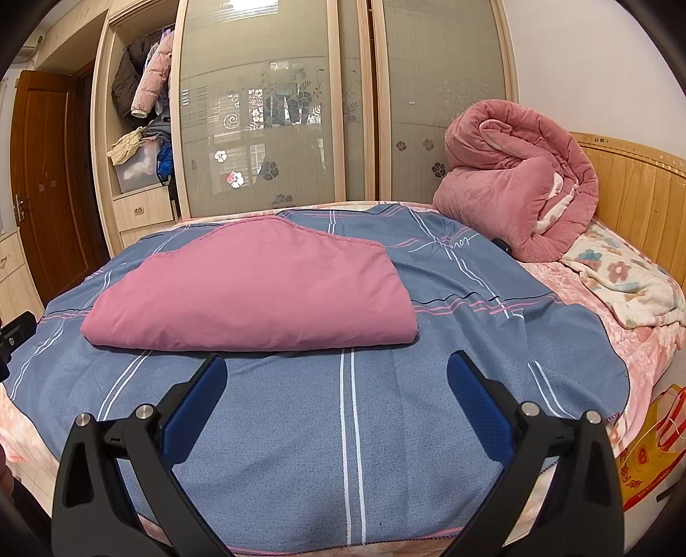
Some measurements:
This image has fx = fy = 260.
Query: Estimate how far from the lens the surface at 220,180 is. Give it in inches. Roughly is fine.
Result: 44
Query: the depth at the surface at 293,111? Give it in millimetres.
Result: 1006
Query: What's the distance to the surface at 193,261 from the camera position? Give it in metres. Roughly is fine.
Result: 0.41
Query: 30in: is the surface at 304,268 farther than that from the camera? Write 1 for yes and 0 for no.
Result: 0
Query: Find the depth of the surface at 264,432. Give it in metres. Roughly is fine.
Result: 0.23
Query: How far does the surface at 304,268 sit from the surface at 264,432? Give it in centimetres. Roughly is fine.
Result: 24
